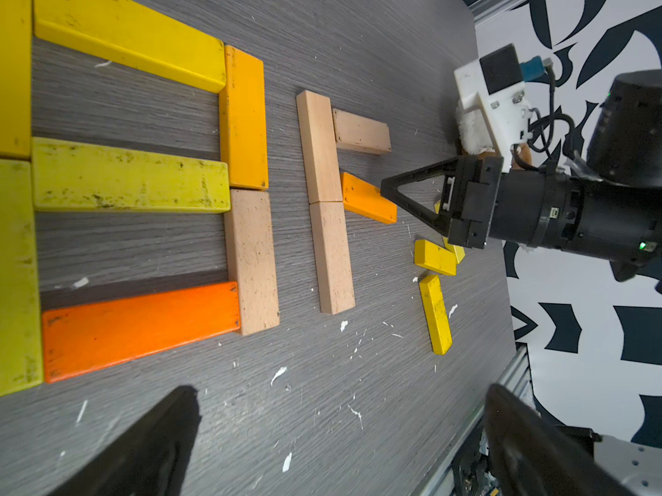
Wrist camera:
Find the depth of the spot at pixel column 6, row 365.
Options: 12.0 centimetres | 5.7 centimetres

12.0 centimetres

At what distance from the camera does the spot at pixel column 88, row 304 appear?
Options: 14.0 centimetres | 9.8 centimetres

14.0 centimetres

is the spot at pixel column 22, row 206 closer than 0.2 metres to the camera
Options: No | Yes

Yes

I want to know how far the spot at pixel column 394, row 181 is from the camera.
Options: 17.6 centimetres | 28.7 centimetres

28.7 centimetres

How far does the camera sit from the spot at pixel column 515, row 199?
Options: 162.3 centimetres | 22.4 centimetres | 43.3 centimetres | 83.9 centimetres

22.4 centimetres

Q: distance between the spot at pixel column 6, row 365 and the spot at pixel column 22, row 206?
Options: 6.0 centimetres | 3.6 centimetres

6.0 centimetres

